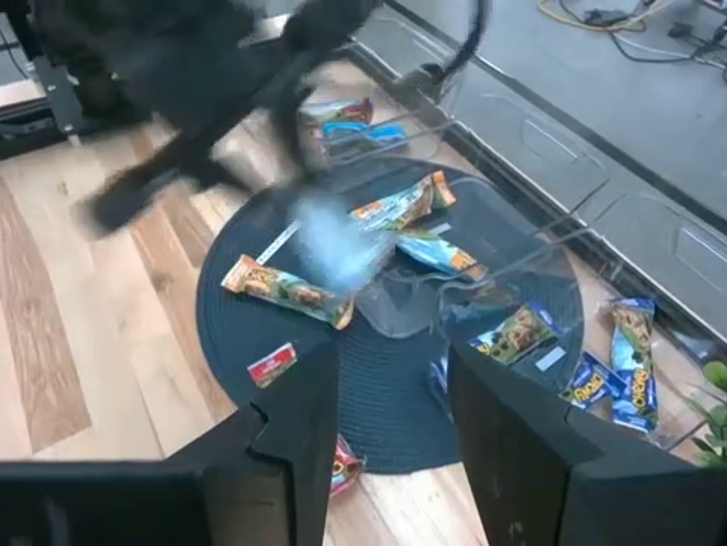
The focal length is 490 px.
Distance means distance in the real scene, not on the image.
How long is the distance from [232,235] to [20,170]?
0.300 meters

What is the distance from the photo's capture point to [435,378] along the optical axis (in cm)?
43.4

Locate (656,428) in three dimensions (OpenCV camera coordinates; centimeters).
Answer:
(24.5, 13.0, 41.5)

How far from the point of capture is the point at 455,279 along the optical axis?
0.484 m

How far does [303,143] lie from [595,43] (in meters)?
2.897

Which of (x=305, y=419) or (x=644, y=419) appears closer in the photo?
(x=305, y=419)

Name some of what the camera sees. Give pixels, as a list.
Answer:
- clear bins [711, 266]

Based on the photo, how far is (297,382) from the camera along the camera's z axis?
0.082 m

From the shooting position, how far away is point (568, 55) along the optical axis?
2.551m

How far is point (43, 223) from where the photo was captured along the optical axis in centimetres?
53.6

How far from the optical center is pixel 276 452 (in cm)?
6.0

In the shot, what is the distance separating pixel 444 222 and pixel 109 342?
363 mm

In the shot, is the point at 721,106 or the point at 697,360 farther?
the point at 721,106

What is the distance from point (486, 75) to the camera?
7.904ft

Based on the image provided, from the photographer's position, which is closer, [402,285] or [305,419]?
[305,419]

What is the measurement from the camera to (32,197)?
0.561 m

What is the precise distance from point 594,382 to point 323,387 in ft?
1.288

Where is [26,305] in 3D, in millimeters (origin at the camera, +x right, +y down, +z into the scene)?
(-330, 32, 467)
